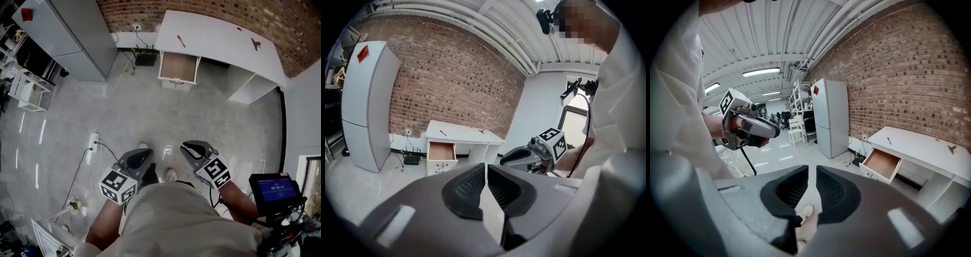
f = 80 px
### Along the viewing direction, how far away is the drawer @ (442, 150) in feet?
About 2.8 feet

### Length of the straight line joining the desk @ (461, 134) and the drawer @ (442, 150) in feet?
About 1.1 feet

### Could you estimate how far pixel (468, 163) is from the camera in feet?
About 5.1 feet

### Can you tell how far the desk @ (461, 134) is from the camera in feet?
About 3.3 feet

### What distance separates pixel (443, 105) from the camera in feet?
About 3.8 feet

